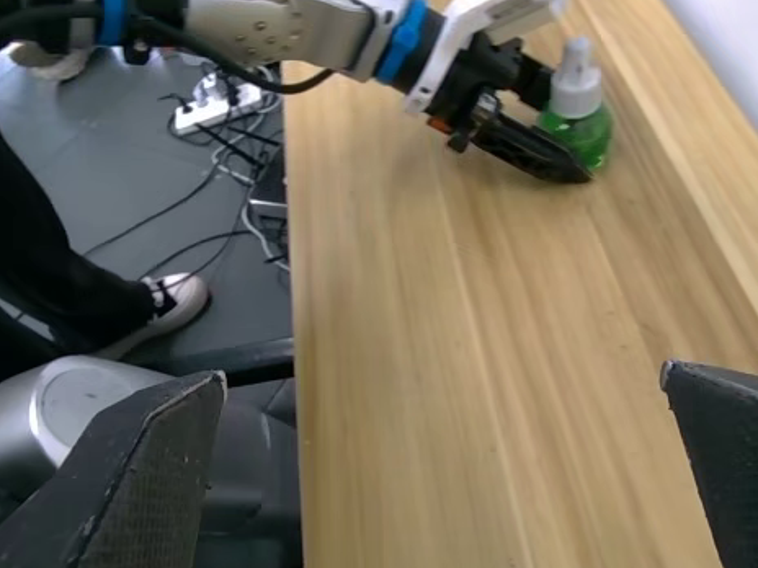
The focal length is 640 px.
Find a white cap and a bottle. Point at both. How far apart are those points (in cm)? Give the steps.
White cap: at (579, 77), depth ≈ 35.5 cm
Bottle: at (575, 118), depth ≈ 37.0 cm
Offset across the image ≈ 1.8 cm
Depth offset = 37.0 - 35.5 = 1.5 cm
Distance = √(offset across the image² + depth offset²) = √(1.8² + 1.5²) = 2.3 cm
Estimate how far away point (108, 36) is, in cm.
29.2
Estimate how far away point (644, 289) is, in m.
0.339
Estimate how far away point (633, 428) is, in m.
0.299
